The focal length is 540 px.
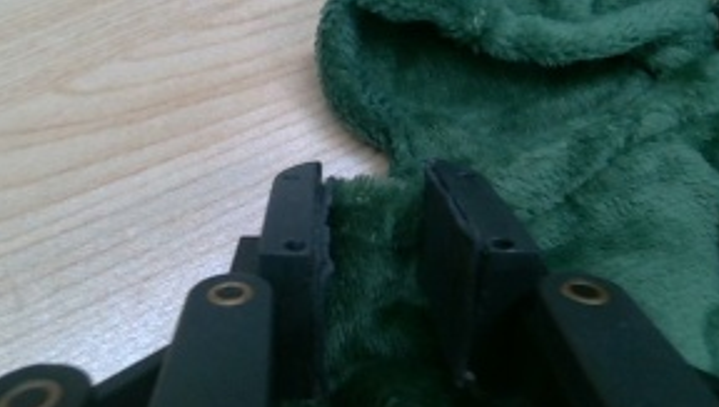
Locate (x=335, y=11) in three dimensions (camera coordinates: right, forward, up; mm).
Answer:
(-5, 104, 38)

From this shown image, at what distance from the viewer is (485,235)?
0.073m

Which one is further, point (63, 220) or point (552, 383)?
point (63, 220)

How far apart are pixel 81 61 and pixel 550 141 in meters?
0.101

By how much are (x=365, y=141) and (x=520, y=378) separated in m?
0.064

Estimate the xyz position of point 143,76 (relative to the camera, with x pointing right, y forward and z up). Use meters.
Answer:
(-0.049, 0.118, 0.029)

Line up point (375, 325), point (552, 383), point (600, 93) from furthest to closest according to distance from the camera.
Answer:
point (600, 93)
point (375, 325)
point (552, 383)

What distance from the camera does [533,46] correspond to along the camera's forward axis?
10.3 cm

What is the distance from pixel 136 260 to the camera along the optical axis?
0.344 ft

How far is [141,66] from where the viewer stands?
11.9 centimetres

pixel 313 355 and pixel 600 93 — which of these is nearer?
pixel 313 355

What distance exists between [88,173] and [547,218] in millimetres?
90

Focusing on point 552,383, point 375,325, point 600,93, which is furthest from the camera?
point 600,93

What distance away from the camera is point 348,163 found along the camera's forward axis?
12.1 cm

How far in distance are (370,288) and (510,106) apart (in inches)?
1.87

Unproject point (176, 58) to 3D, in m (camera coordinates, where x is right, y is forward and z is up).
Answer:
(-0.043, 0.121, 0.034)

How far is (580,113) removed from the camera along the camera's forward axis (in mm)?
107

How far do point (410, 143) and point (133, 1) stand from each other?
76mm

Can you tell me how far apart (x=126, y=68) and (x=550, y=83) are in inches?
3.60

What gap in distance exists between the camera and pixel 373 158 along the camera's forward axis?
121 millimetres

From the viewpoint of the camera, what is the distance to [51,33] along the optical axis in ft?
0.383

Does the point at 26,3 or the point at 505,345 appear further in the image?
the point at 26,3

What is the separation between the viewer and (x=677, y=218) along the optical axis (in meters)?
0.095
